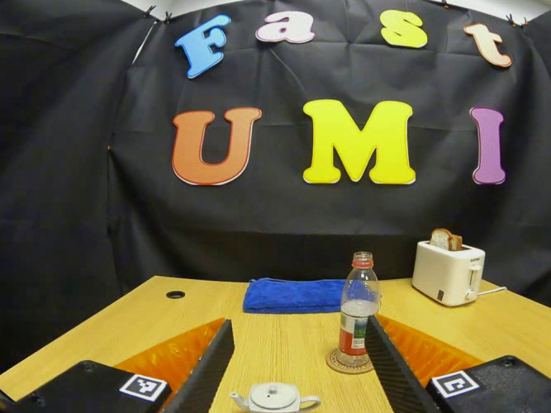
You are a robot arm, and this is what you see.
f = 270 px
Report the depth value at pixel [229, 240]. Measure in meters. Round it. In camera coordinates, pixel [229, 240] has a depth of 0.78 meters.
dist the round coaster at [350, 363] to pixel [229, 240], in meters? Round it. The round coaster at [350, 363] and pixel [229, 240] are 0.54 meters apart.
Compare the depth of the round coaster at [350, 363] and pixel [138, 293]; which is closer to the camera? Of the round coaster at [350, 363] and pixel [138, 293], the lower depth value goes to the round coaster at [350, 363].
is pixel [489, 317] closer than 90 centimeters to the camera Yes
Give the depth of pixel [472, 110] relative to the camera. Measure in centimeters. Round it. Pixel [472, 110] sits 64 centimeters from the camera.
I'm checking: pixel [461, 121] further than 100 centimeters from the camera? No
